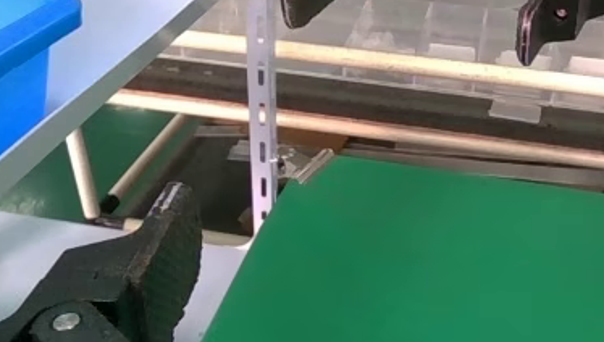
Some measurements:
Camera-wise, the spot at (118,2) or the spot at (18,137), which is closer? the spot at (18,137)
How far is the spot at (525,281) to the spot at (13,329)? ~60.6 cm
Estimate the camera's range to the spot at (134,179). ~144.0 cm
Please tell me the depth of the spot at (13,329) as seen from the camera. ~11.5 cm
